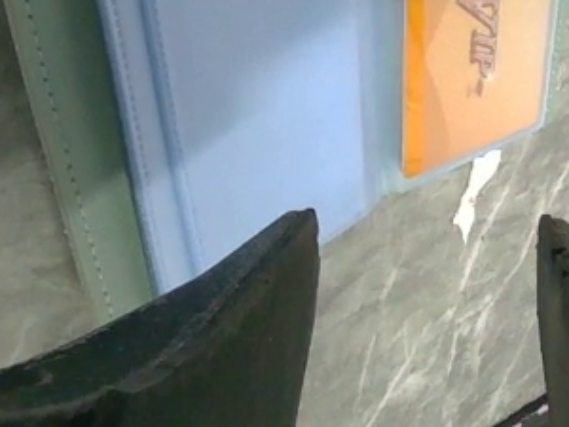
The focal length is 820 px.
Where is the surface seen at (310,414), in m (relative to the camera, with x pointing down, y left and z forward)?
(0.062, -0.009, 0.266)

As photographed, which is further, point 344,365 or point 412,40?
point 344,365

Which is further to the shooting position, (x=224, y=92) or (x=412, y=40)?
(x=412, y=40)

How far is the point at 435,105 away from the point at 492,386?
152 millimetres

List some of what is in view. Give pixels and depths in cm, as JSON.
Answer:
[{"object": "orange card", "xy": [475, 6], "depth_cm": 20.7}]

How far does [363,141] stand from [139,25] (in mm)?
70

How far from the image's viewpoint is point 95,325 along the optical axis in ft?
0.672

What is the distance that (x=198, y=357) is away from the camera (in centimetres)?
8.9

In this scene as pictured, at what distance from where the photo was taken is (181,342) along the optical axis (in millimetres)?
93

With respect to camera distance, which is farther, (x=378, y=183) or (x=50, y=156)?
(x=378, y=183)

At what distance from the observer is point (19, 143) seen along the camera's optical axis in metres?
0.174

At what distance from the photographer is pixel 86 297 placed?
0.657 feet

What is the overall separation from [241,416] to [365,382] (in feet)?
0.579

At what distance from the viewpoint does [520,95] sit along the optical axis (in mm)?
234

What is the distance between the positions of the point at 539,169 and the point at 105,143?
0.156 m

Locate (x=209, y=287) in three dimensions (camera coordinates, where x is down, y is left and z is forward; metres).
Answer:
(0.009, 0.009, 0.111)

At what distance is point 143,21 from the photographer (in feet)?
0.524

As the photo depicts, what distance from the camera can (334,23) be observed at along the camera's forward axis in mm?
186
